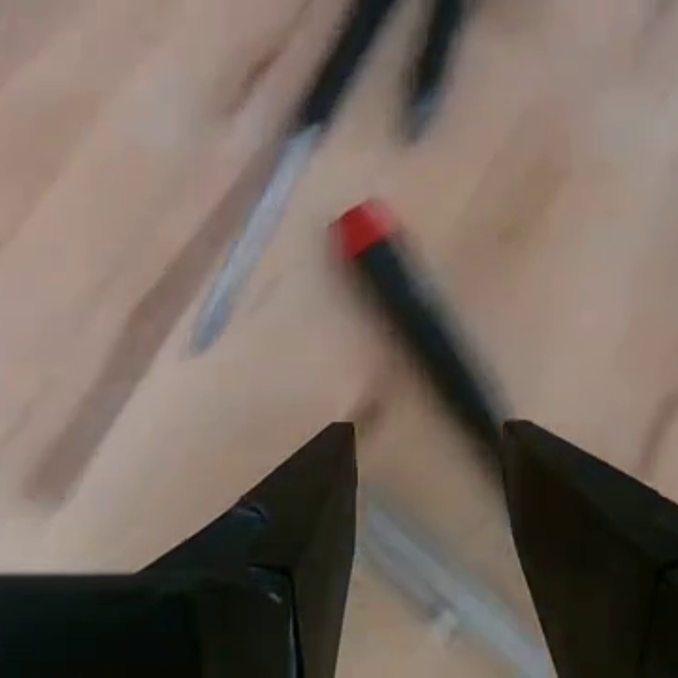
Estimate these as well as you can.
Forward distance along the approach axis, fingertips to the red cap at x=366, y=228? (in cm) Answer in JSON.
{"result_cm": 4.6}
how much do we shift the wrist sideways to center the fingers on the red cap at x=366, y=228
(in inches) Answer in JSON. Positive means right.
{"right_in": -0.5}
